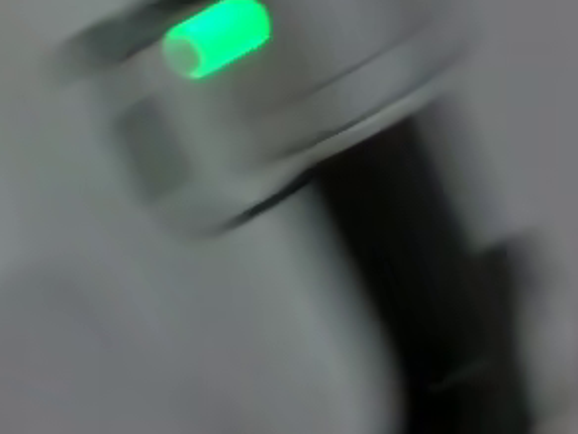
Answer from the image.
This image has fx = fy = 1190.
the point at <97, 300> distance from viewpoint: 495 millimeters
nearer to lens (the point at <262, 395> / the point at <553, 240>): The point at <262, 395>
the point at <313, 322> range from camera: 529 millimeters
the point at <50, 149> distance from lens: 524 millimeters
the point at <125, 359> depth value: 483 millimeters
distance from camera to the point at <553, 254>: 580 millimeters
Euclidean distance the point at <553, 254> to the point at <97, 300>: 223 millimeters
